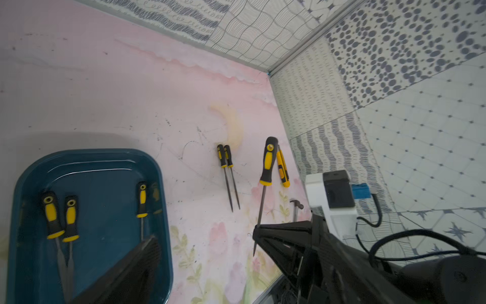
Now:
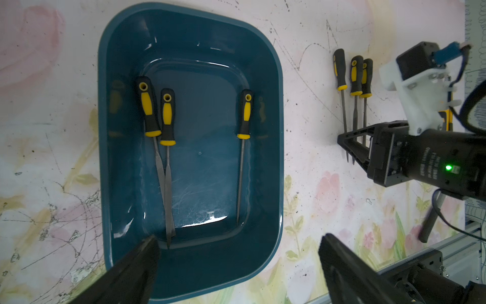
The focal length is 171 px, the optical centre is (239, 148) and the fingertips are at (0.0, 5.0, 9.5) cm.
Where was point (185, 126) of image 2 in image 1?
[87, 220]
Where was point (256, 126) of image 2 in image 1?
[152, 205]
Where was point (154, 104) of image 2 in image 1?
[57, 210]
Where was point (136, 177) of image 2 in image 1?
[35, 279]
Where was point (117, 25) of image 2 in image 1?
[31, 170]
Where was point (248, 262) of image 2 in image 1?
out of view
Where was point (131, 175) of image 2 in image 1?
[30, 279]
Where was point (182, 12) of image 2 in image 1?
[84, 152]
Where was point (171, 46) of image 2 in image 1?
[74, 165]
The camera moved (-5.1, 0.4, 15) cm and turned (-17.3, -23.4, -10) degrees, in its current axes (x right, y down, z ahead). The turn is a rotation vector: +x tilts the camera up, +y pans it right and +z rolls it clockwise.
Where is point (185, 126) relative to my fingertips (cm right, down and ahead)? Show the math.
Match in image 1: (87, 220)
Lens distortion: small, but non-square pixels can throw off triangulation
Depth: about 21.4 cm
Right of the camera: about -6.8 cm
Down from the camera: about -2.5 cm
From the fingertips = (right, down, depth) - fingertips = (-6.8, -2.5, 21.4) - (0.0, 5.0, 9.5) = (-6.8, -7.5, 11.9) cm
Between the fingers? no
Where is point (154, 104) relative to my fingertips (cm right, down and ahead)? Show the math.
Match in image 1: (57, 210)
Lens distortion: small, but non-square pixels can throw off triangulation
Depth: about 19.0 cm
Right of the camera: about -9.5 cm
Down from the camera: about -4.6 cm
From the fingertips = (right, down, depth) - fingertips = (-9.5, -4.6, 19.0) - (0.0, 5.0, 9.5) = (-9.5, -9.6, 9.5) cm
Between the fingers? no
